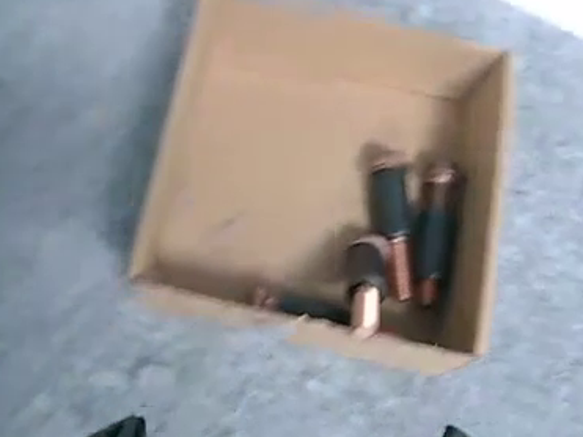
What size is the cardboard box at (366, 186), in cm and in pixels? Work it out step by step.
True span ~ 15.1 cm
Edges: (162, 136), (498, 219)
Apparent span = sqrt((498 - 162)**2 + (219 - 136)**2) = 346 px
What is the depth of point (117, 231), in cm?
35.1
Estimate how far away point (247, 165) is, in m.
0.362
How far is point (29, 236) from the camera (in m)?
0.348
